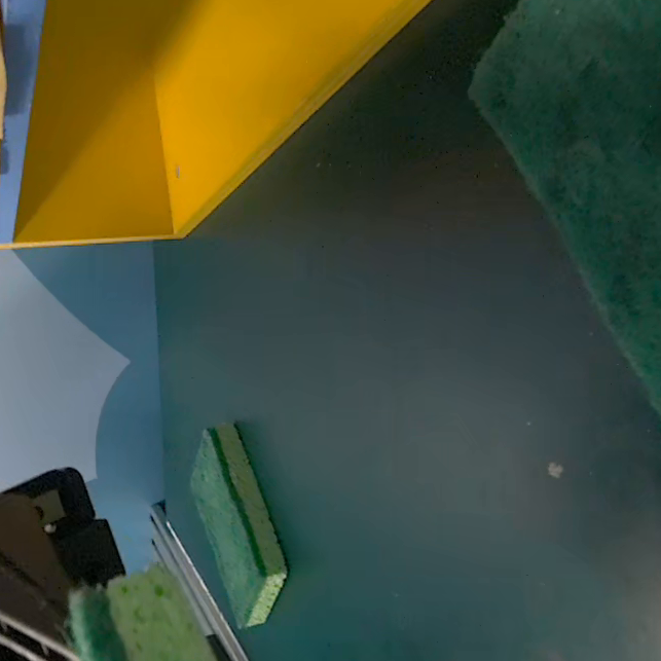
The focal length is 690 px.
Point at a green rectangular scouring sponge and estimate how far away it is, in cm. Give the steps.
Location: (230, 506)
Edges: (204, 431), (268, 614)
Apparent size = √((268 - 204)² + (614 - 431)²) = 194 px
True size ≈ 12.5 cm
Distance from the camera = focal length · true size / apparent size = 690 · 12.5 / 194 = 44.5 cm
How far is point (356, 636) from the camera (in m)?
0.359
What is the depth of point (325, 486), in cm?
36.9
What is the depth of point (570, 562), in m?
0.216
